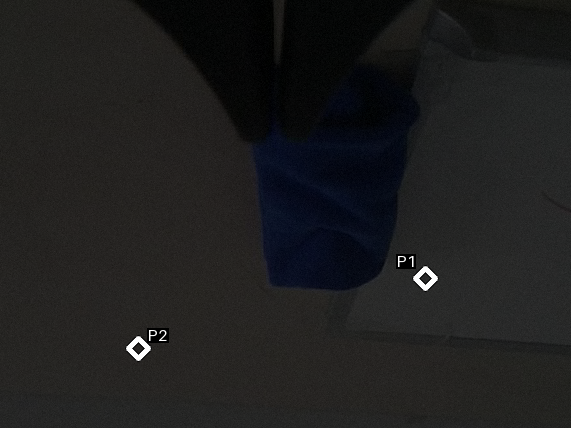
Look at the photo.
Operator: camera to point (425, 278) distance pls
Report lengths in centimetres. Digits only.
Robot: 48
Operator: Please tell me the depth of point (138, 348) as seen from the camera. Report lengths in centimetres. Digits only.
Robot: 56
